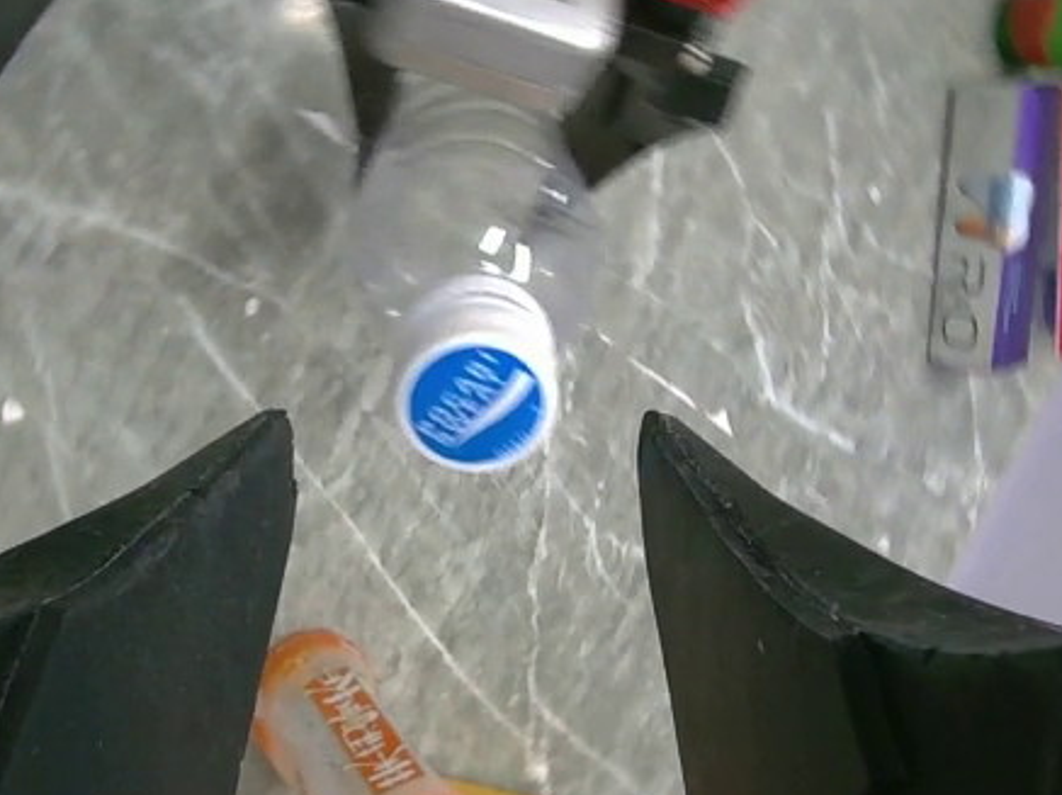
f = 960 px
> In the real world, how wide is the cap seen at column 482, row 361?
2.7 cm
